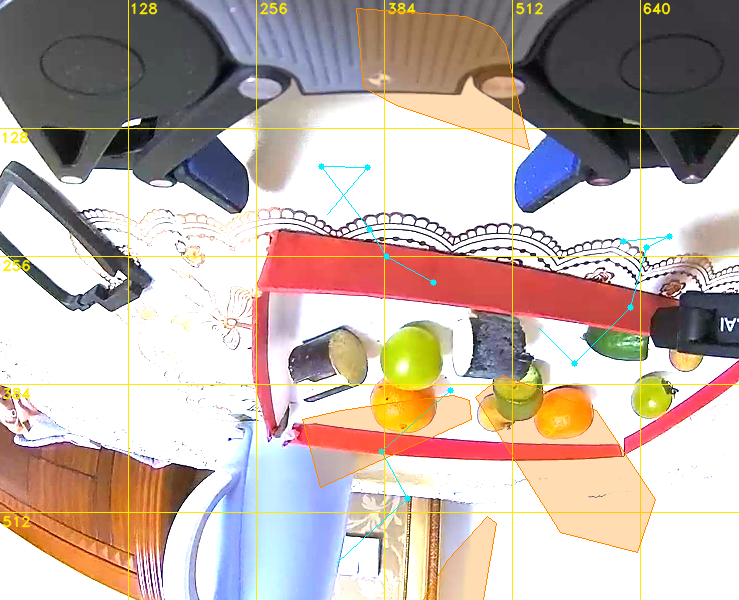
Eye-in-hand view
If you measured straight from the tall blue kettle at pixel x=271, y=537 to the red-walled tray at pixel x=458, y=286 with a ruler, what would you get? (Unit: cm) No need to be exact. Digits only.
30

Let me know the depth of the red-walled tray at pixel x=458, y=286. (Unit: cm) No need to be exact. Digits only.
17

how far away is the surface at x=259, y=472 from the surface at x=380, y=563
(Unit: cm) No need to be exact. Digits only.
60

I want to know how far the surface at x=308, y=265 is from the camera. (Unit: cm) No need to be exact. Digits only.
17

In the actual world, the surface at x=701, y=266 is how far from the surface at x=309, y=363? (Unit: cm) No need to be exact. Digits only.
23

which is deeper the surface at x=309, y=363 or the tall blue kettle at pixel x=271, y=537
tall blue kettle at pixel x=271, y=537

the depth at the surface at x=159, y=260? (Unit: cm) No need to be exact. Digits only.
21

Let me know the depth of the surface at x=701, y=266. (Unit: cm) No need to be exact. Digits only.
17

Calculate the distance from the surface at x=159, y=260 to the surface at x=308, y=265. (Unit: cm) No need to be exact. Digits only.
10

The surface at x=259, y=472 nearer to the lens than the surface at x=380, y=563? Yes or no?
yes

